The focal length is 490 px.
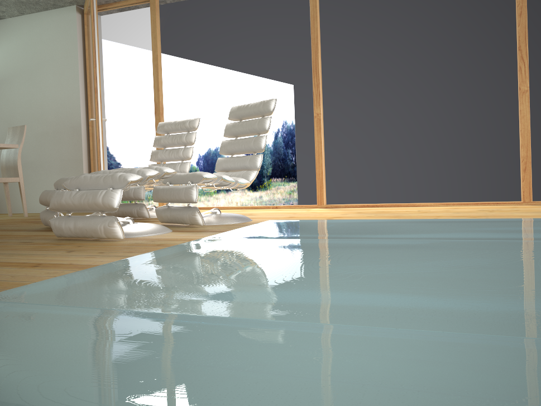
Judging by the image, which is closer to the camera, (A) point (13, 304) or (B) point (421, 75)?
(A) point (13, 304)

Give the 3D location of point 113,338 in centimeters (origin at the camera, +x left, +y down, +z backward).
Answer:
(34, 29, -108)

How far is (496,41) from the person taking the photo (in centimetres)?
436

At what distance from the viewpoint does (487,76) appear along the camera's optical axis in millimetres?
4407

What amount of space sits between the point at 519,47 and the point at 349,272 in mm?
3606

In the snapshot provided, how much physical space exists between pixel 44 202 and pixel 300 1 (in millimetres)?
3112

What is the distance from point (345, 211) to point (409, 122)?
1.10 metres

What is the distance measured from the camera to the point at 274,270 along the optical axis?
1.79 m

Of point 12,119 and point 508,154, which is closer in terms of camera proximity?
point 508,154

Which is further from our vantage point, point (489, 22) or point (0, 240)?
point (489, 22)

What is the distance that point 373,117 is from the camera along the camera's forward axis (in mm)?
4790

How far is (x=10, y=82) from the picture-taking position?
6.21 metres

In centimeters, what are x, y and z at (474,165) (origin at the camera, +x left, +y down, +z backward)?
(-187, -35, -449)

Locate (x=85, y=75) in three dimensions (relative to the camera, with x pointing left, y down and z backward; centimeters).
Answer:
(222, -154, -593)

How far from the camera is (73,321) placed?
4.03 ft

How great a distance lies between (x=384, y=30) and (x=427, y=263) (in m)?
3.49

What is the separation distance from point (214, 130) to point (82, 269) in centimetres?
360

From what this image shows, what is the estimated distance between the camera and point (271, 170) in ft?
17.1

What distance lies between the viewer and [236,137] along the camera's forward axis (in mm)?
4226

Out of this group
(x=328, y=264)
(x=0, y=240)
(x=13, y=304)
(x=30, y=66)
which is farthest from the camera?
(x=30, y=66)

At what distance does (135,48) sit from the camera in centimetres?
2214

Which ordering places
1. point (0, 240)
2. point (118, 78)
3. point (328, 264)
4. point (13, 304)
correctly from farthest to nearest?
point (118, 78) → point (0, 240) → point (328, 264) → point (13, 304)

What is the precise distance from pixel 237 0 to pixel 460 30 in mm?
2305
